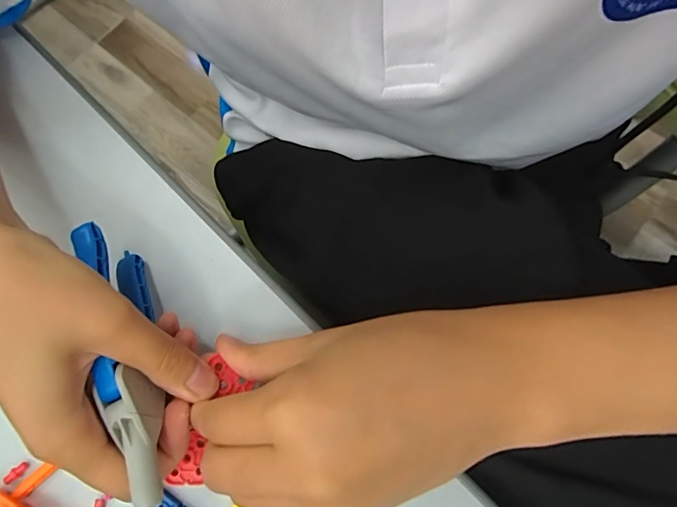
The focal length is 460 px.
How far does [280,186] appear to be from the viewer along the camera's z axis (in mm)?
376

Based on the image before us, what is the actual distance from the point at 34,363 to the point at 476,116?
24.2 cm

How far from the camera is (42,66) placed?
11.46 inches

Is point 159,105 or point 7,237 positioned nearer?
point 7,237

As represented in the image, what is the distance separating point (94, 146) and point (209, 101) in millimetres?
770

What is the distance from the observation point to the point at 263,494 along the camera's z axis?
0.502ft

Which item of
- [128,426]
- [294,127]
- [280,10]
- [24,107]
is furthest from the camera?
[294,127]

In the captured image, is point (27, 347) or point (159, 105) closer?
point (27, 347)

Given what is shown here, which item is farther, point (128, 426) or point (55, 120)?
point (55, 120)

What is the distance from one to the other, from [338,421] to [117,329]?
92 mm

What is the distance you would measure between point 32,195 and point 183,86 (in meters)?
0.86

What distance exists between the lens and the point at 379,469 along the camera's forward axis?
0.15 m

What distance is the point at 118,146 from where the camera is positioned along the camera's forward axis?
0.917ft

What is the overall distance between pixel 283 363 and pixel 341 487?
0.06 meters

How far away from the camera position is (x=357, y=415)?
146 millimetres

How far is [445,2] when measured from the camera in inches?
7.95

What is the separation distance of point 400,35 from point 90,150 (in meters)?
0.20

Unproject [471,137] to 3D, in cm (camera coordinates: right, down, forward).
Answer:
(7.6, -6.9, 28.2)

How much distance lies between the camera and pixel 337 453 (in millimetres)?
144

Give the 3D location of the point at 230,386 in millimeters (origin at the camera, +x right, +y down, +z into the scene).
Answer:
(-52, 63, 211)

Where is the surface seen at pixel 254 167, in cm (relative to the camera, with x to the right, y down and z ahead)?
(-7.7, -7.6, 40.2)

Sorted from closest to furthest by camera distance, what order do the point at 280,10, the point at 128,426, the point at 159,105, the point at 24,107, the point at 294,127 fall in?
the point at 128,426
the point at 280,10
the point at 24,107
the point at 294,127
the point at 159,105

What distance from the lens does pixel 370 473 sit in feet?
0.48
